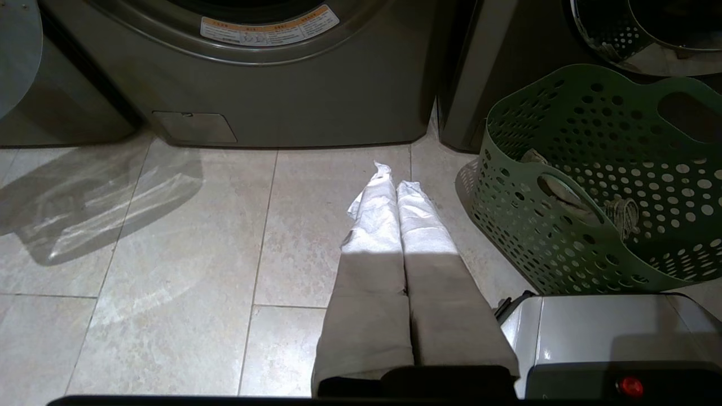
Given 0.4 m, is the surface at column 128, row 208 nearer the camera than that? Return a boolean.
false
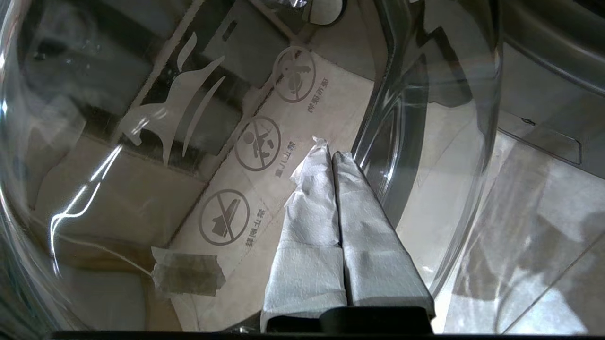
Given 0.8 m, is the surface at column 576, row 199 nearer the camera than that? Return a boolean.
true
